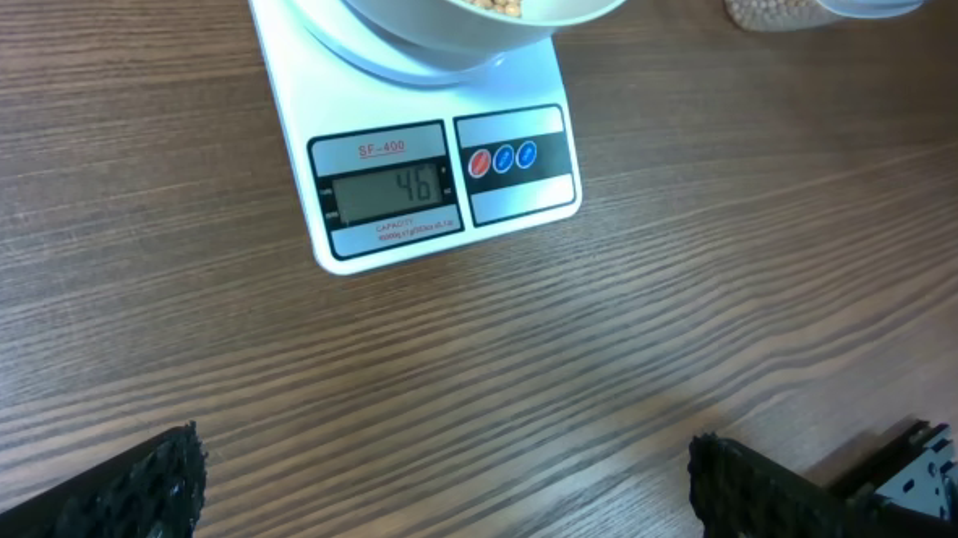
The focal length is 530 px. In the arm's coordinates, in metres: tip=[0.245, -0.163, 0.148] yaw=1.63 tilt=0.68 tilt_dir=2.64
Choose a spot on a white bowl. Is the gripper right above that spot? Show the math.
White bowl: pixel (406, 5)
Going straight down, the gripper lands at: (318, 380)
Error right in the image ≈ 0.011 m
Error up in the image ≈ 0.138 m
Image right, in the arm's axes = (cos(yaw), sin(yaw)) = (cos(1.63), sin(1.63)) = (-0.059, 0.998)
Image up, in the arm's axes = (-sin(yaw), cos(yaw)) = (-0.998, -0.059)
Move = error right * image right + error up * image up = 0.011 * (-0.059, 0.998) + 0.138 * (-0.998, -0.059) = (-0.138, 0.003) m
New position = tip + move = (0.245, -0.163) + (-0.138, 0.003) = (0.107, -0.160) m
Distance to move = sqrt((-0.138)^2 + 0.003^2) = 0.138 m
Lined up (within 0.02 m)? 0.138 >= 0.02, so no
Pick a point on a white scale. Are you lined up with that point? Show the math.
White scale: pixel (431, 136)
Going straight down, the gripper lands at: (318, 380)
Error right in the image ≈ 0.045 m
Error up in the image ≈ 0.117 m
Image right, in the arm's axes = (cos(yaw), sin(yaw)) = (cos(1.63), sin(1.63)) = (-0.059, 0.998)
Image up, in the arm's axes = (-sin(yaw), cos(yaw)) = (-0.998, -0.059)
Move = error right * image right + error up * image up = 0.045 * (-0.059, 0.998) + 0.117 * (-0.998, -0.059) = (-0.119, 0.038) m
New position = tip + move = (0.245, -0.163) + (-0.119, 0.038) = (0.126, -0.125) m
Distance to move = sqrt((-0.119)^2 + 0.038^2) = 0.125 m
Lined up (within 0.02 m)? 0.125 >= 0.02, so no
